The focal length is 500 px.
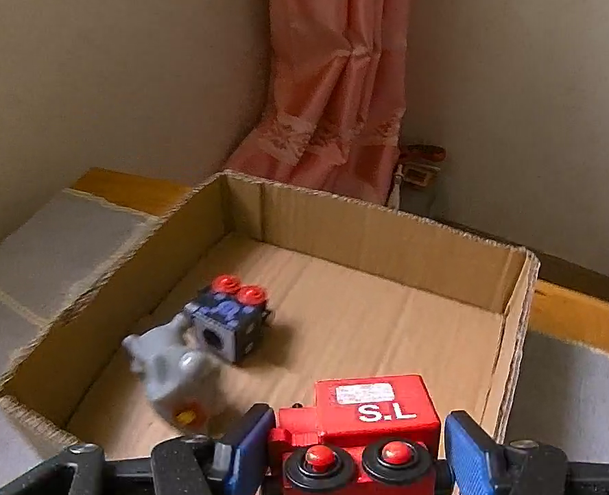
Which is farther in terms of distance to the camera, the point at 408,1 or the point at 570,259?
the point at 570,259

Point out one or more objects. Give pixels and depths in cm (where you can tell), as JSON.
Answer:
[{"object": "open cardboard box", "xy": [516, 310]}, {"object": "pink curtain", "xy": [341, 36], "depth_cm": 78.6}]

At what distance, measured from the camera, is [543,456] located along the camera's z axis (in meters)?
0.08

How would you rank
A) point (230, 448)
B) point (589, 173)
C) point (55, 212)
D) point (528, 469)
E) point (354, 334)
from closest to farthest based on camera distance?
point (528, 469) → point (230, 448) → point (354, 334) → point (55, 212) → point (589, 173)

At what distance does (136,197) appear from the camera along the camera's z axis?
49.4 cm

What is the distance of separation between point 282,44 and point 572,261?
855 millimetres

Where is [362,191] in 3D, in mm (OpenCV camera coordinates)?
(114, -112, 1015)

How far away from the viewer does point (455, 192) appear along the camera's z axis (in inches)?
46.24

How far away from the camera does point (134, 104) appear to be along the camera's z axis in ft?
2.09

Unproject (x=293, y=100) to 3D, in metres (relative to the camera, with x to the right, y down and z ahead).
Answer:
(-0.022, -0.262, 0.886)

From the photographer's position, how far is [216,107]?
0.81 m

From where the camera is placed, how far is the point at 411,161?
1.13 meters

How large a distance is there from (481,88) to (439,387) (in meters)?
0.84

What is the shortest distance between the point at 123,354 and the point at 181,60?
501mm

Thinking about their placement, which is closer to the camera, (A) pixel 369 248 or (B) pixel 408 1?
(A) pixel 369 248

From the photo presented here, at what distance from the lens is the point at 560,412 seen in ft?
1.02

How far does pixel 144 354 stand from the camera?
0.946 feet

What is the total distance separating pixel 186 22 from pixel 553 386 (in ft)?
2.12
